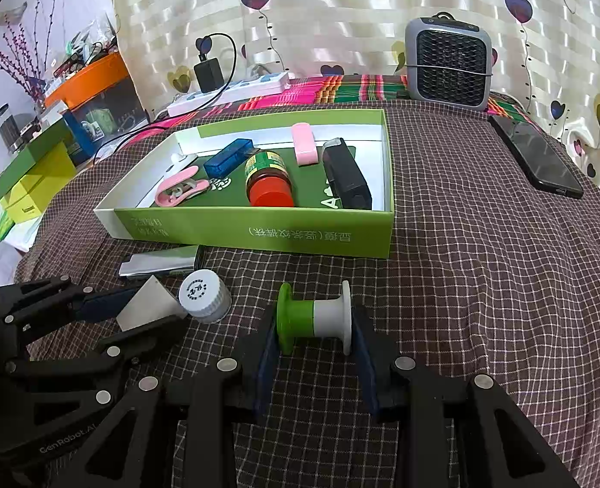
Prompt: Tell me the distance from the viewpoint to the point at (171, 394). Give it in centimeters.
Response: 6.7cm

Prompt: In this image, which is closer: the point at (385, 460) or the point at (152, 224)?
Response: The point at (385, 460)

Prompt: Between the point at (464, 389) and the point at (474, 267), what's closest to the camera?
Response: The point at (464, 389)

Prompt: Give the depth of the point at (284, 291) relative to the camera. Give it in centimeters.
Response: 11.3cm

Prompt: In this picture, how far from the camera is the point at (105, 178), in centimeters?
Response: 31.9cm

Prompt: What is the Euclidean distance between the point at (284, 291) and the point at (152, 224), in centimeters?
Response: 12.0cm

